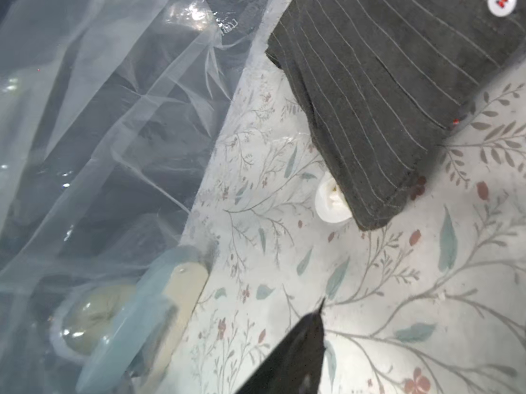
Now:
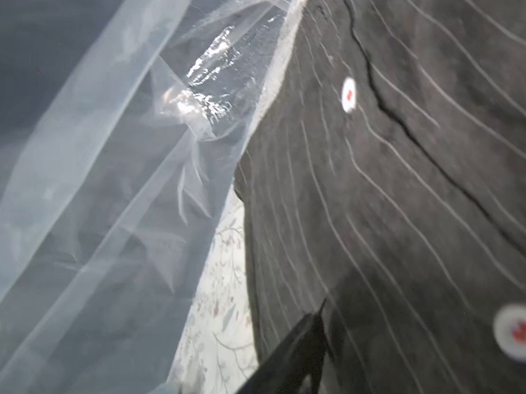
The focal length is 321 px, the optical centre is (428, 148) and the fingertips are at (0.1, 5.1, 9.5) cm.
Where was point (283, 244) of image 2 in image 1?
[340, 33]
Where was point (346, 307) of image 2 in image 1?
[397, 37]
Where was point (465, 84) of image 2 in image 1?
out of view
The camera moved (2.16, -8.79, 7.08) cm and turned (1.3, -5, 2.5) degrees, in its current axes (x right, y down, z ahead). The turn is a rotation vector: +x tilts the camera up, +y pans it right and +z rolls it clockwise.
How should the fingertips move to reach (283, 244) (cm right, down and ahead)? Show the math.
In image 1: (340, 33)
Lens distortion: small, but non-square pixels can throw off triangulation
Depth by eye ≈ 14.1 cm
Right of the camera ≈ -6.3 cm
Down from the camera ≈ 3.9 cm
Offset = (right, down, depth) − fingertips = (-6.3, 3.9, 14.1) − (0.1, 5.1, 9.5) = (-6.4, -1.2, 4.6) cm
Would closing now pinch that exact spot? no
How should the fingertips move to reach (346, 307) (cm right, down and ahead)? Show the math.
In image 1: (397, 37)
Lens distortion: small, but non-square pixels can throw off triangulation
Depth by eye ≈ 10.4 cm
Right of the camera ≈ -2.6 cm
Down from the camera ≈ 4.8 cm
Offset = (right, down, depth) − fingertips = (-2.6, 4.8, 10.4) − (0.1, 5.1, 9.5) = (-2.7, -0.3, 0.9) cm
Would closing now pinch that exact spot? maybe
